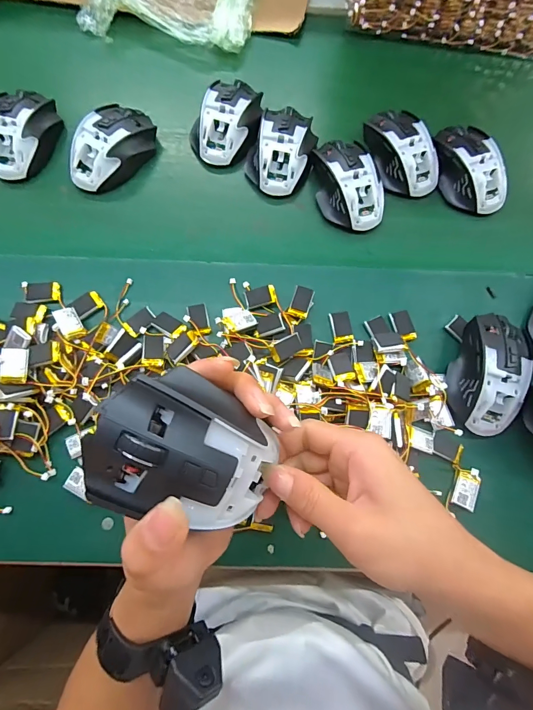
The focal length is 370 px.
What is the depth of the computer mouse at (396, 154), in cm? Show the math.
Endpoints: (404, 111), (404, 197)
Physical span: about 10.2 cm
Span in pixels = 197 - 111 = 86 px
Depth = focal length * physical span / span in pixels = 370 * 10.2 / 86 = 43.9 cm
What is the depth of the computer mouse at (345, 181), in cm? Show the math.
Endpoints: (354, 142), (354, 232)
Physical span: about 10.2 cm
Span in pixels = 232 - 142 = 90 px
Depth = focal length * physical span / span in pixels = 370 * 10.2 / 90 = 41.9 cm
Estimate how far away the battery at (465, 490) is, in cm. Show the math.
Endpoints: (473, 468), (463, 509)
Physical span: about 3.9 cm
Span in pixels = sqrt((473 - 463)^2 + (509 - 468)^2) = 42 px
Depth = focal length * physical span / span in pixels = 370 * 3.9 / 42 = 34.4 cm
